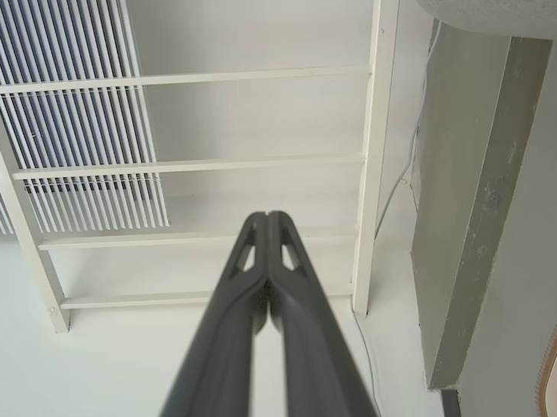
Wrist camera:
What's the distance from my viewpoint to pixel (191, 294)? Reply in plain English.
It's 102.2 centimeters away.
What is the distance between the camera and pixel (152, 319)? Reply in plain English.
103.2 centimeters, roughly.
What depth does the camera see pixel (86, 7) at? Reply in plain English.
The depth is 69.0 centimeters.
